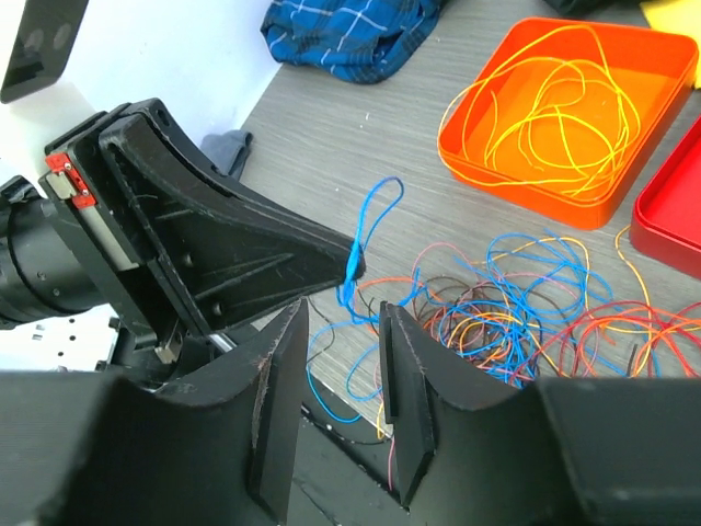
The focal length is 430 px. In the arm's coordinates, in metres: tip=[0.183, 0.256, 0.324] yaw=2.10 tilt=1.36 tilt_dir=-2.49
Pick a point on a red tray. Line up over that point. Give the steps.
Red tray: pixel (675, 189)
Spot straight below the gripper: (509, 410)
Error right in the picture ≈ 0.176 m
Error up in the picture ≈ 0.181 m
Picture right, in the arm's axes = (cos(yaw), sin(yaw)) = (cos(2.10), sin(2.10)) = (-0.505, 0.863)
Picture up, in the arm's axes = (-sin(yaw), cos(yaw)) = (-0.863, -0.505)
Move = error right × picture right + error up × picture up = 0.176 × (-0.505, 0.863) + 0.181 × (-0.863, -0.505) = (-0.245, 0.060) m
Goal = tip + move = (0.183, 0.256) + (-0.245, 0.060) = (-0.062, 0.316) m
Distance to move = √((-0.245)² + 0.060²) = 0.252 m
Lined up to begin with (within 0.02 m)? 0.252 ≥ 0.02, so no
